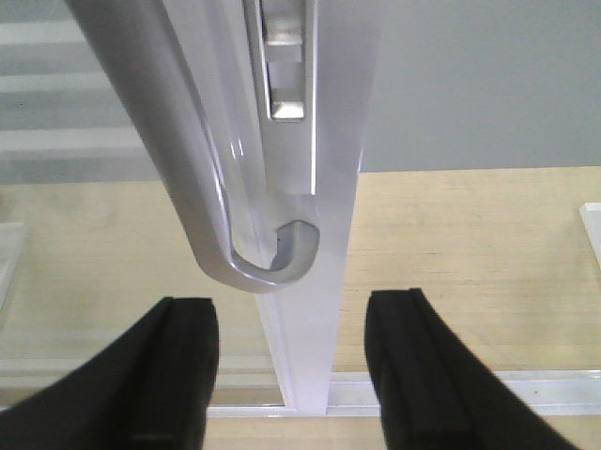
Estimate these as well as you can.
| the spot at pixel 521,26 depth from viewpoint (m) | 1.435 |
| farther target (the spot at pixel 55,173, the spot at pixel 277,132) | spot at pixel 55,173 |
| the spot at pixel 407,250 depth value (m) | 1.207 |
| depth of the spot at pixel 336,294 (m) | 0.430 |
